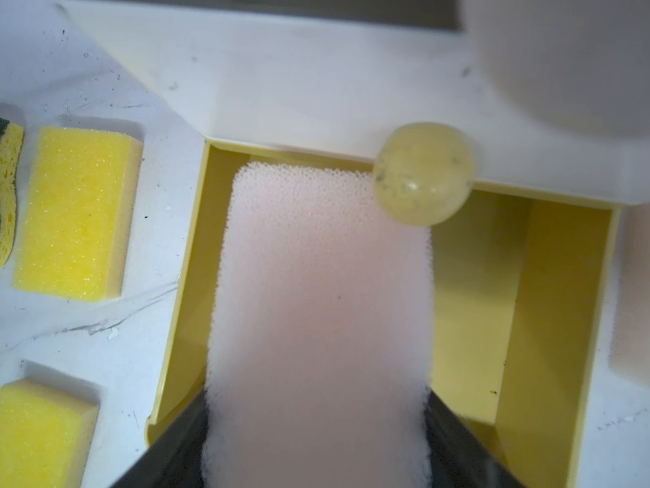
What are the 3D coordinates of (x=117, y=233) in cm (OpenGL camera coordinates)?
(-15.2, 0.7, -19.3)

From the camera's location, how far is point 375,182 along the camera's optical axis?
3.21 inches

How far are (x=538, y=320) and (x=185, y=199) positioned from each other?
239 mm

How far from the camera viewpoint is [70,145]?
0.621 feet

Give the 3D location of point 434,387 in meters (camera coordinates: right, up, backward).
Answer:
(0.071, -0.087, -0.184)

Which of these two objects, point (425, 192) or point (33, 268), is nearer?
point (425, 192)

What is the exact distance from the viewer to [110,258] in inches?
7.47

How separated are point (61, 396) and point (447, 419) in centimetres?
26.6

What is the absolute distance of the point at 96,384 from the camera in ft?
0.66

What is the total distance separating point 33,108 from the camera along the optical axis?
0.707ft

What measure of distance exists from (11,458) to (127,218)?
172 millimetres

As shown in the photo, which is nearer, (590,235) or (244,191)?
(244,191)

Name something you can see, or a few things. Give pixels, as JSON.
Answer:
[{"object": "sponge", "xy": [319, 316]}]

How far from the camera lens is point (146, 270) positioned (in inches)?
7.98

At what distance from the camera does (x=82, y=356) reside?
0.666 feet

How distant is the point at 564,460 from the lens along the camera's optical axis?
0.416ft

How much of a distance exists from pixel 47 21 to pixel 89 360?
267 millimetres

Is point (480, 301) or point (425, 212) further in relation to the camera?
point (480, 301)
